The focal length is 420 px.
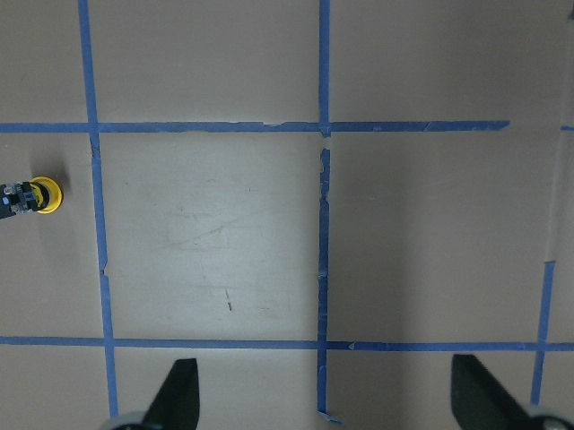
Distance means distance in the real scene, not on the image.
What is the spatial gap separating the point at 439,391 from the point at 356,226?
0.702ft

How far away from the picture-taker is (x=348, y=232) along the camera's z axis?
0.441 m

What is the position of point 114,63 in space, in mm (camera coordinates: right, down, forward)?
(-176, -154, 417)

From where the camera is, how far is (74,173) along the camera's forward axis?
43.7cm

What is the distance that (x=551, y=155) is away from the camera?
0.422 meters

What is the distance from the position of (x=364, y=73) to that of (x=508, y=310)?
0.296 meters

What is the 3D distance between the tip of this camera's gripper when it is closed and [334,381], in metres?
0.338

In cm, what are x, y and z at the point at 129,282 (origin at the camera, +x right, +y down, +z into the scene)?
(-17.5, 7.2, 45.7)

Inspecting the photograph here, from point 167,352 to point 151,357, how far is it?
0.020 meters

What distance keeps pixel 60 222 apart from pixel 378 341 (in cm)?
37.0

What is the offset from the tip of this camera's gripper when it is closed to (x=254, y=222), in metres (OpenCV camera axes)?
(-0.050, -0.051, 0.281)

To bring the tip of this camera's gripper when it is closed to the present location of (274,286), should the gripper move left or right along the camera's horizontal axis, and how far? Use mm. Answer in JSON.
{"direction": "left", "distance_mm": 28}

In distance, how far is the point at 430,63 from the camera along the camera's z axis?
409mm

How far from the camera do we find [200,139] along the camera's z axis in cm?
42.8

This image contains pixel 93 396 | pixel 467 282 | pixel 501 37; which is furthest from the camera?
pixel 93 396

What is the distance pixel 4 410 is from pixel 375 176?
0.509 m

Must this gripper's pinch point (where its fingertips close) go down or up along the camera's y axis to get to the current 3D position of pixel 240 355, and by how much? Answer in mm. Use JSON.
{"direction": "down", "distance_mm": 99}

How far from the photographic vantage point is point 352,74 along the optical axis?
413 millimetres

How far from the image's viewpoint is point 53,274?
0.458m

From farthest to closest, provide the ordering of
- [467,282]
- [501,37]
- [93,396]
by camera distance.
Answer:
[93,396] > [467,282] > [501,37]

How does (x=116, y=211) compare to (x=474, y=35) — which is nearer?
(x=474, y=35)

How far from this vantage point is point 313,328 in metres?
0.460

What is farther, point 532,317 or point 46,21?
point 532,317

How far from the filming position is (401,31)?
40.4 cm

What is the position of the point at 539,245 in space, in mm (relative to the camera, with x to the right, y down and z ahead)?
(264, 30, 438)
